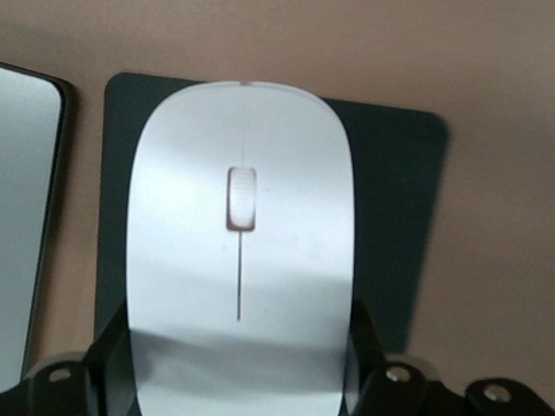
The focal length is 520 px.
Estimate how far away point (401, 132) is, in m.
0.24
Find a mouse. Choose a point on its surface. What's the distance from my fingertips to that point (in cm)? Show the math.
Where the fingertips would meet: pixel (242, 343), depth: about 16.4 cm
Mouse: pixel (239, 238), depth: about 13.7 cm
Forward = object depth - fingertip depth = 13.7 - 16.4 = -2.7 cm
Right of the fingertips: about 0.1 cm
Down from the fingertips: about -3.8 cm
Distance = sqrt(forward^2 + right^2 + down^2) = sqrt((-2.7)^2 + 0.1^2 + (-3.8)^2) = 4.7 cm
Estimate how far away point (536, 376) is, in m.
0.26
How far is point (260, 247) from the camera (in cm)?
13.7
